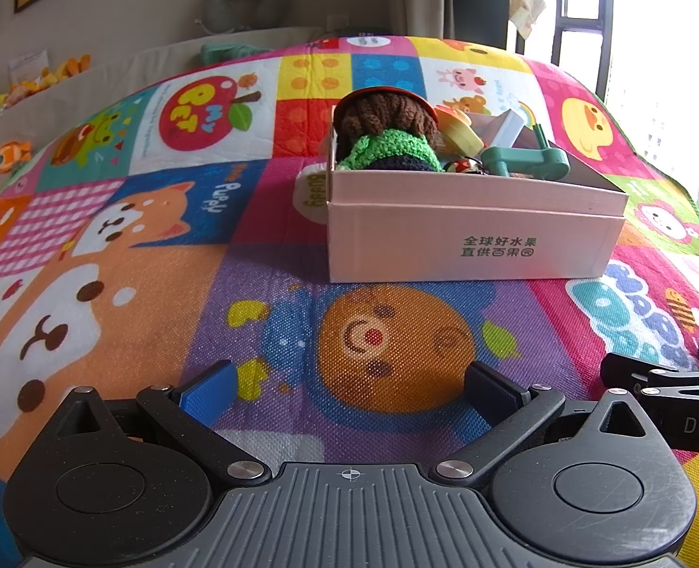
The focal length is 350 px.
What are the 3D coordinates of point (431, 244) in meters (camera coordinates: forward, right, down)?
(0.188, 0.044, -0.022)

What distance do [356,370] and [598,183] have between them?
8.29 inches

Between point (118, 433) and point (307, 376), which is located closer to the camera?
point (118, 433)

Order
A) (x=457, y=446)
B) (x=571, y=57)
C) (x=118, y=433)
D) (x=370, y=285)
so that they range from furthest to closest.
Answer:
(x=571, y=57)
(x=370, y=285)
(x=457, y=446)
(x=118, y=433)

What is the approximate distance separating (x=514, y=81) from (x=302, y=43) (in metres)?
0.737

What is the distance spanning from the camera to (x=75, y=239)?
0.265 m

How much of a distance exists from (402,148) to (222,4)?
3.948ft

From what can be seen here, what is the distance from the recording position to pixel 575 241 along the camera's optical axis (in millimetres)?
190

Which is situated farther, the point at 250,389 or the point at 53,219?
the point at 53,219

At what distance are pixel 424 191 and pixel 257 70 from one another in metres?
0.388

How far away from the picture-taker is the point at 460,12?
0.747 meters

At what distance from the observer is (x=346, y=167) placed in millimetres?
204

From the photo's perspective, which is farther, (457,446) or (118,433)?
(457,446)

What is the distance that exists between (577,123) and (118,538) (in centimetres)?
63.2

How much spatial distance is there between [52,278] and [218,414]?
0.217 meters

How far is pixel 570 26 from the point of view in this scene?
187.2 centimetres

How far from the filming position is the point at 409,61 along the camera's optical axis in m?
0.431

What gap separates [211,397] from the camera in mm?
112

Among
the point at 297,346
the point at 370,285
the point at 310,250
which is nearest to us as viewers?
the point at 297,346

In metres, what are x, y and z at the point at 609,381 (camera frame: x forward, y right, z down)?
(0.129, 0.122, 0.046)

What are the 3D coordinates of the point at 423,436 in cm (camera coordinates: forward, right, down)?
(13.1, 3.0, 6.1)

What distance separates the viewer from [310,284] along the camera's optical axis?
0.672ft

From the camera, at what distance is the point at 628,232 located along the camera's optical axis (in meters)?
0.272
